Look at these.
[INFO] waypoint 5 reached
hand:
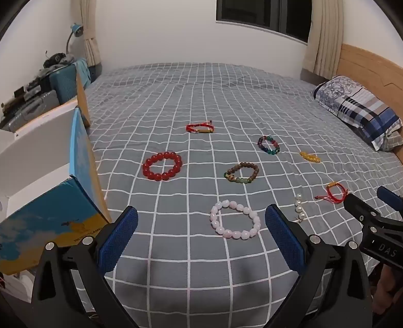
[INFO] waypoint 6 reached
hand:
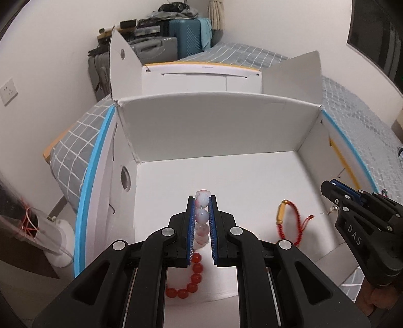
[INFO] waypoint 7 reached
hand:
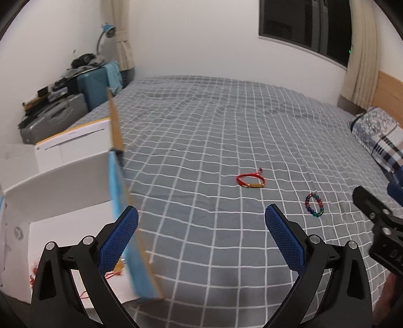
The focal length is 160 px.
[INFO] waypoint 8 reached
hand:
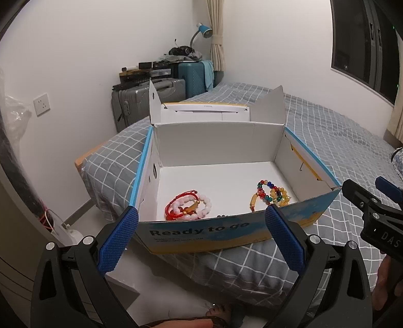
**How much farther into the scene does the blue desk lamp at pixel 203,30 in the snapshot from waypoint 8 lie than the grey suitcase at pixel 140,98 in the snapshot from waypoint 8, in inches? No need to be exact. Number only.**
11

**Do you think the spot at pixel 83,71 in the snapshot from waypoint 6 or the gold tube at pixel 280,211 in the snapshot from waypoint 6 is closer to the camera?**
gold tube at pixel 280,211 in the snapshot from waypoint 6

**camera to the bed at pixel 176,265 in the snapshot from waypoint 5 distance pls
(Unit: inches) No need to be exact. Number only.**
6

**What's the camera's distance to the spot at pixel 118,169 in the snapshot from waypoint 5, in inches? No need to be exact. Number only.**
11

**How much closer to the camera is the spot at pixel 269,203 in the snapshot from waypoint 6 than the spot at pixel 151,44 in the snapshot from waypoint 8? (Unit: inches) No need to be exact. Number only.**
25

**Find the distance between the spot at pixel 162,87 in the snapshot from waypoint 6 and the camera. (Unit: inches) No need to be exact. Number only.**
14

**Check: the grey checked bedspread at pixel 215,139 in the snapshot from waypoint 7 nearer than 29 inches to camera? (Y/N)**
Y

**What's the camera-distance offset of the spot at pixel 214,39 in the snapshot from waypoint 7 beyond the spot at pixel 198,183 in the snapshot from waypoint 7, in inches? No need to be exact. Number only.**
19

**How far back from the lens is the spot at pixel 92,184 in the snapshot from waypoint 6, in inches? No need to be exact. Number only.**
4

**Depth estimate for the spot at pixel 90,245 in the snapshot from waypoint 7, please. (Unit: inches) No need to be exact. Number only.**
2

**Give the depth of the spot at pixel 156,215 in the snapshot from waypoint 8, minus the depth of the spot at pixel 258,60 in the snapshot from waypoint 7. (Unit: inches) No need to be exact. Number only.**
-24

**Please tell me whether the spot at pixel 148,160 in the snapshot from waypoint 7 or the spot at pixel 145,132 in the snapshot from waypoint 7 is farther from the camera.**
spot at pixel 145,132 in the snapshot from waypoint 7

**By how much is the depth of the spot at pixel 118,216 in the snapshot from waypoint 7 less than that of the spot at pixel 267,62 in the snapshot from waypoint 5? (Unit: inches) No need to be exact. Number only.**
33

